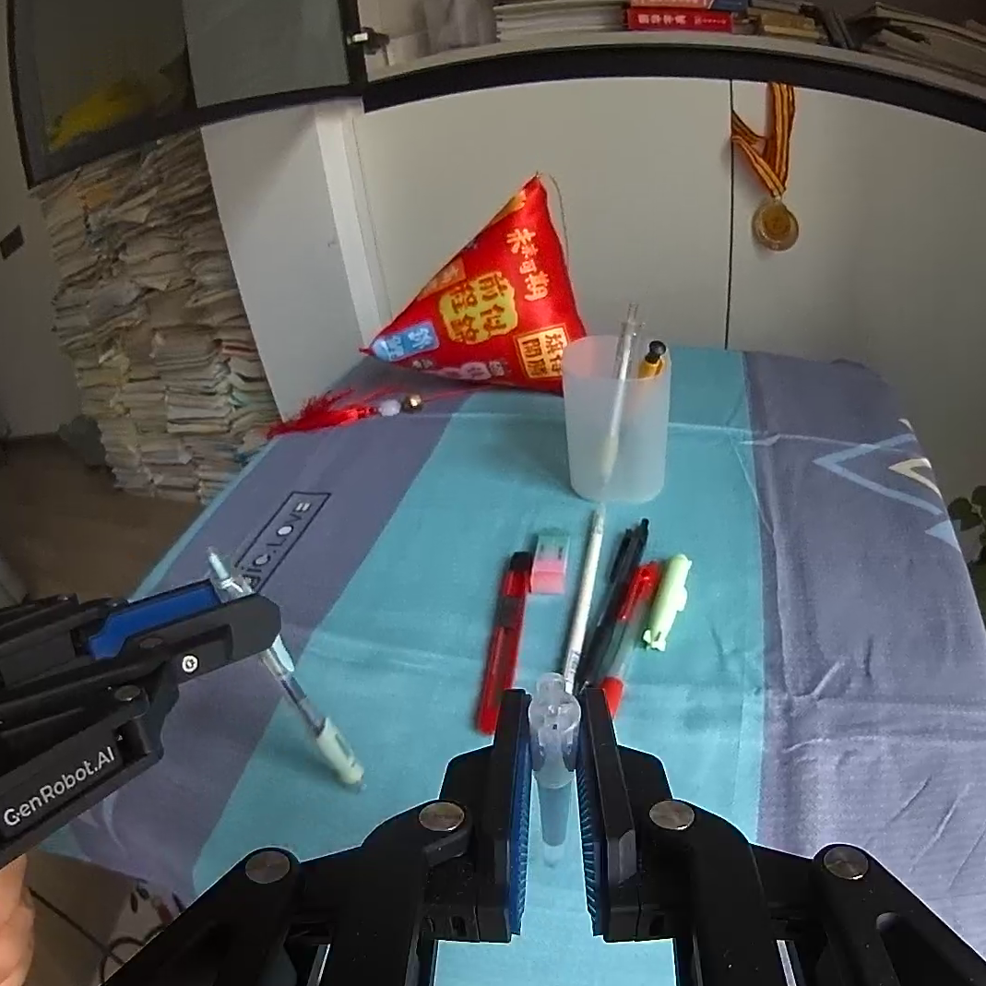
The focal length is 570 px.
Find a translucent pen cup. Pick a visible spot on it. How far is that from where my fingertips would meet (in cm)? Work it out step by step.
Where the fingertips would meet: at (554, 714), depth ≈ 12.9 cm
Translucent pen cup: at (613, 421), depth ≈ 34.0 cm
Ahead = object depth - fingertip depth = 34.0 - 12.9 = 21.1 cm
Right of the fingertips ≈ 3.8 cm
Down from the fingertips ≈ -12.0 cm
Distance = √(ahead² + right² + down²) = √(21.1² + 3.8² + (-12.0)²) = 24.6 cm
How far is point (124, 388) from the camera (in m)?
1.15
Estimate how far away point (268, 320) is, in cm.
81.4
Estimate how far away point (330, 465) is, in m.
0.45
